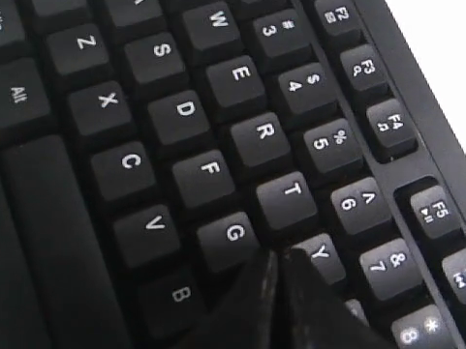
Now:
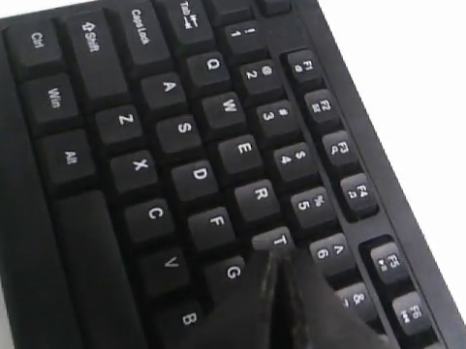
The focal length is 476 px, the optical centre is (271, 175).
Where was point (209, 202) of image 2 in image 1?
[199, 144]
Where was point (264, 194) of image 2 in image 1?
[270, 132]
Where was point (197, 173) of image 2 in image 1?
[181, 108]
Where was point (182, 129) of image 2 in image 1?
[159, 51]
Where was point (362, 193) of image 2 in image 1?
[396, 125]
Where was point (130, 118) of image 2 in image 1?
[91, 40]
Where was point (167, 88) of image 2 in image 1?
[137, 0]
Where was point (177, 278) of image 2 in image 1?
[164, 244]
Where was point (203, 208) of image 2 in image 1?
[192, 152]
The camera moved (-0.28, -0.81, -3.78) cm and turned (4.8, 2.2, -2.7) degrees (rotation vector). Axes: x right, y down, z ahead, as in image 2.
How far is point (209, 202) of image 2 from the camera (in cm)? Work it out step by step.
In image 1: (199, 144)
Lens distortion: small
With the camera's turn undone = (199, 144) rotated by (-4.8, -2.2, 2.7) degrees = (181, 180)
Shift in x = 181 - 209 = -28 px
Pixels from centre = 181 - 271 = -90 px
Depth = (focal length · move right - pixels from centre · move ahead) / shift = (476 · (-0.28) - (-90) · (-3.78)) / (-28) = (-133.28 - 340.2) / (-28) = -473.48 / (-28) = 16.9 cm
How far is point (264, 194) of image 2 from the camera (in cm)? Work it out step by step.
In image 1: (270, 132)
Lens distortion: small
With the camera's turn undone = (270, 132) rotated by (-4.8, -2.2, 2.7) degrees = (253, 172)
Shift in y = 172 - 194 = -22 px
Pixels from centre = 172 - 175 = -3 px
Depth = (focal length · move down - pixels from centre · move ahead) / shift = (476 · (-0.81) - (-3) · (-3.78)) / (-22) = (-385.56 - 11.34) / (-22) = -396.9 / (-22) = 18.0 cm
